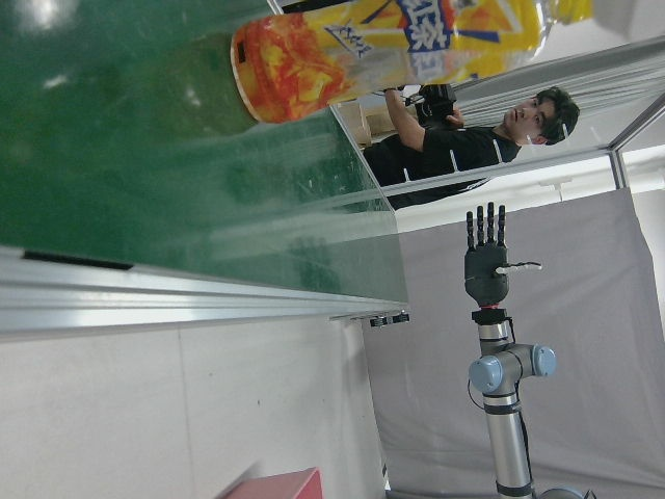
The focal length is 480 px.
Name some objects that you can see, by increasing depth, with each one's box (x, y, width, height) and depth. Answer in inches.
- yellow plastic drink bottle: [231, 0, 361, 123], 11.4 in
- gray curtain: [364, 190, 301, 309], 58.2 in

